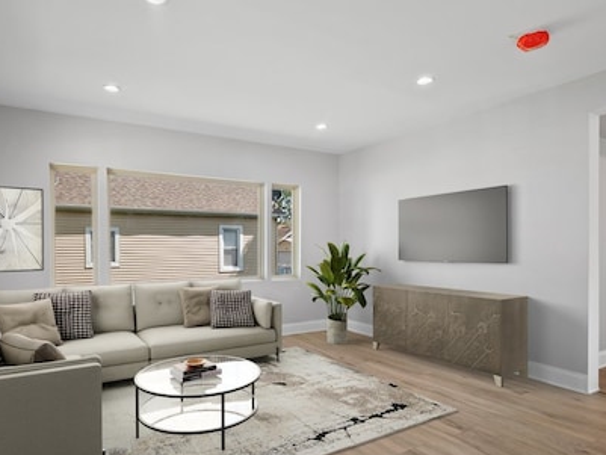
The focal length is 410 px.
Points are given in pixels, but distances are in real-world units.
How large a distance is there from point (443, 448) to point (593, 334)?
1961 mm

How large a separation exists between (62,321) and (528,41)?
4.16 m

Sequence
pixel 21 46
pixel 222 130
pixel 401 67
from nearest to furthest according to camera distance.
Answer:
pixel 21 46 < pixel 401 67 < pixel 222 130

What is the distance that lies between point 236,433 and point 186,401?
544mm

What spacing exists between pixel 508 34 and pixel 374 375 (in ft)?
9.55

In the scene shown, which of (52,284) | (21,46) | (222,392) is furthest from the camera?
(52,284)

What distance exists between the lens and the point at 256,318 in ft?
13.9

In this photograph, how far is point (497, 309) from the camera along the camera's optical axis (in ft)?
11.9

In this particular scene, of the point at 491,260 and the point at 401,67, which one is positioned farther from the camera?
the point at 491,260

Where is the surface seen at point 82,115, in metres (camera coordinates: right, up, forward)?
(-2.38, 1.19, 4.24)

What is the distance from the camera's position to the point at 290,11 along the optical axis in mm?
2534

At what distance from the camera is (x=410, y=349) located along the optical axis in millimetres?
4381

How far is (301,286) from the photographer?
5816 millimetres

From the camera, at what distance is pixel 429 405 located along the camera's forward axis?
309 centimetres

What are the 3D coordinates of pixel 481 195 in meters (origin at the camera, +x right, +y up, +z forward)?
(1.81, 0.31, 4.37)

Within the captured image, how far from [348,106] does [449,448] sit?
10.4 ft

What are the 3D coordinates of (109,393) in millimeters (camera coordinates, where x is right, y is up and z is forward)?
(-1599, -1372, 3151)

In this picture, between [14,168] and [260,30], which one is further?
[14,168]

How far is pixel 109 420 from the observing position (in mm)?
2674

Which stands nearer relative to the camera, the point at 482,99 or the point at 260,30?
the point at 260,30

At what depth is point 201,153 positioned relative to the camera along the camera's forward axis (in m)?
5.02

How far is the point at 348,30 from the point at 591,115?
2251 mm

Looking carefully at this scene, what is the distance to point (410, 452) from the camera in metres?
2.41
